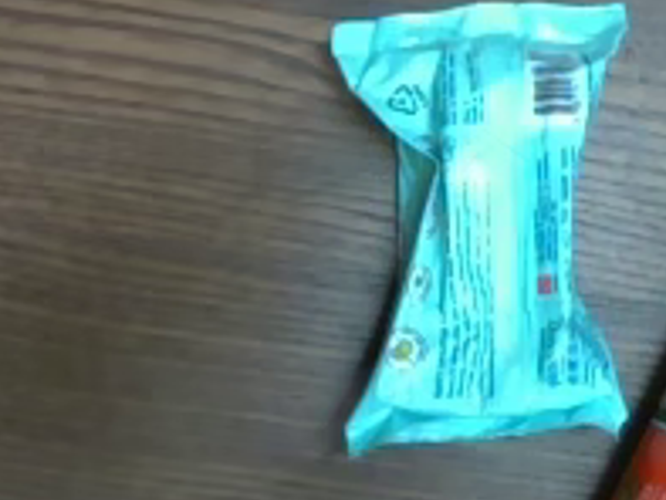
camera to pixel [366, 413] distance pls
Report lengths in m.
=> 0.304 m
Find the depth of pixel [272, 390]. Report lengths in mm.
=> 333 mm
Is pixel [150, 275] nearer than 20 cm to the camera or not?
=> No
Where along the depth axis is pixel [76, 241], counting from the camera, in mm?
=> 335 mm
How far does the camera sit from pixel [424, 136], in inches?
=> 12.1 in
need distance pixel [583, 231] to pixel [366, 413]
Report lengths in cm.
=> 8.9 cm
